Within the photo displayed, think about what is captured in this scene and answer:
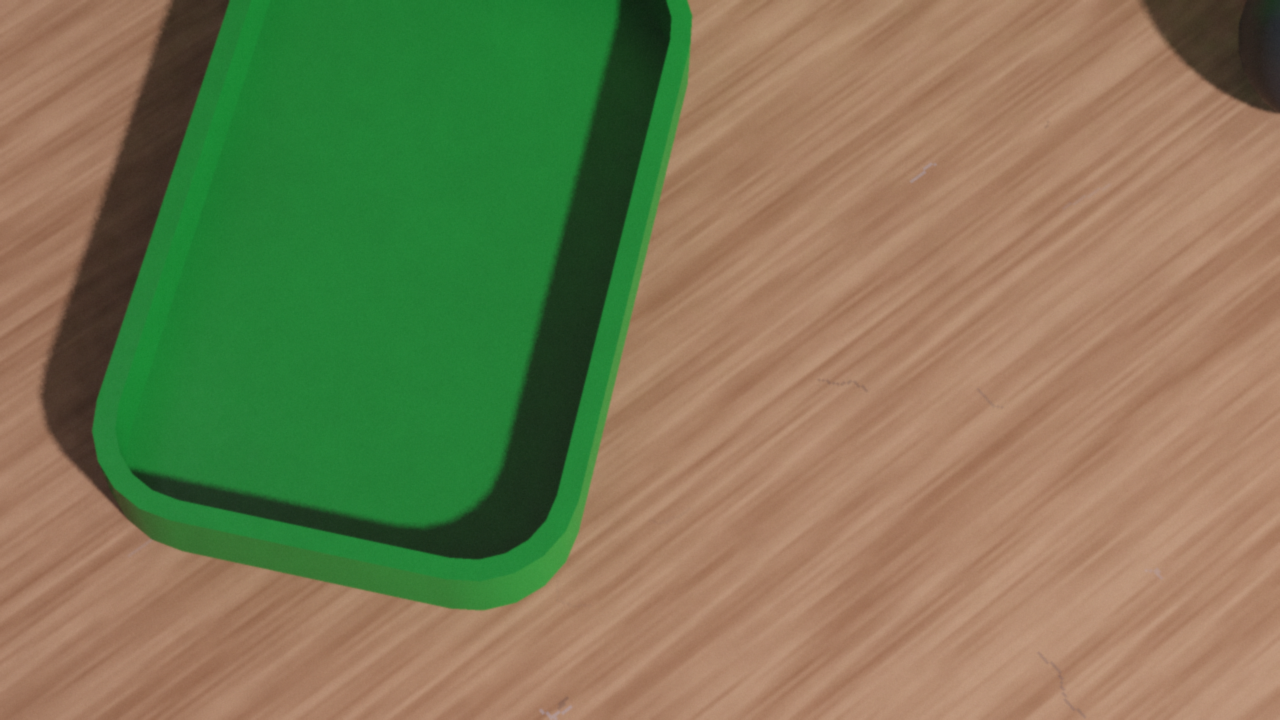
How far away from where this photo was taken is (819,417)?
2.004ft

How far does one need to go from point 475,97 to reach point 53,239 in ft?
0.347

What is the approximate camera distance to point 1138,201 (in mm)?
636

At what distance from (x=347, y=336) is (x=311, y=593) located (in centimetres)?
6.2

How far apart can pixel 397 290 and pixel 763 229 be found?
8.8 centimetres

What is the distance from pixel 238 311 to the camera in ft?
2.020

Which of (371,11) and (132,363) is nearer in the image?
(132,363)

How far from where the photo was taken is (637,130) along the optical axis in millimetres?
638

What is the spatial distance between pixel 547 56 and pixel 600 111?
20 millimetres

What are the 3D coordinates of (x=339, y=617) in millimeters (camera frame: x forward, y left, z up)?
(588, 67, -57)

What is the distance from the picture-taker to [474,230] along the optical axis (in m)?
0.626

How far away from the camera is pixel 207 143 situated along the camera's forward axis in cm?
61.9

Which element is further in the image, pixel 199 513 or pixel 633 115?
pixel 633 115

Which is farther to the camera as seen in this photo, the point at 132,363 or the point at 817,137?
the point at 817,137

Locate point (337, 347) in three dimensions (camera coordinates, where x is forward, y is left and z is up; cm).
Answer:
(61.2, 7.0, 0.3)

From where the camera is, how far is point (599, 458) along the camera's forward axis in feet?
1.986

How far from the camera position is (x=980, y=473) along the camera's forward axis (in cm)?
60.6

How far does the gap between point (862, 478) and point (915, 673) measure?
0.047 m

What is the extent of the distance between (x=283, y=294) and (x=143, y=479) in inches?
2.16

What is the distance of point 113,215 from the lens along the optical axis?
2.063 ft

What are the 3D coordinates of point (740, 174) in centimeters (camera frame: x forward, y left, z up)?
(63.7, -2.4, 4.5)
